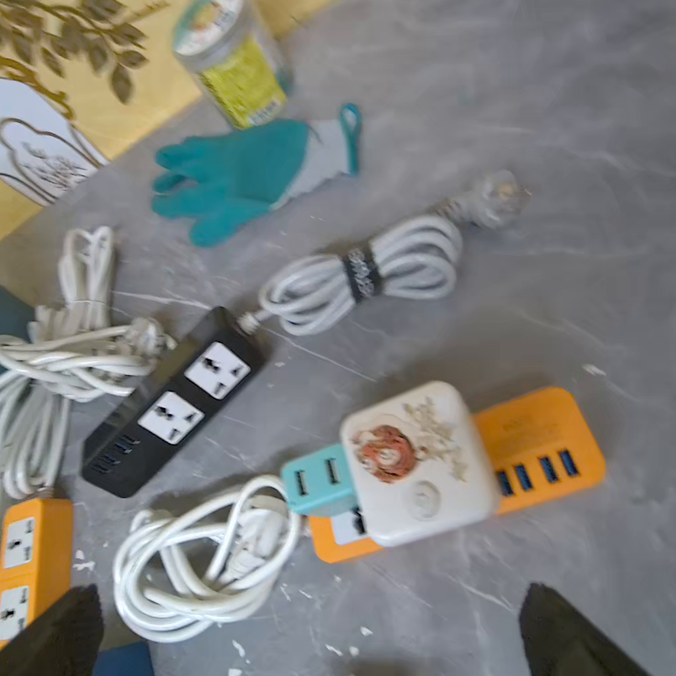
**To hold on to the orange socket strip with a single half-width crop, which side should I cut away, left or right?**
left

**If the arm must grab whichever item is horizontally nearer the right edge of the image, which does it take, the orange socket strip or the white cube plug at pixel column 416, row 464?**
the orange socket strip

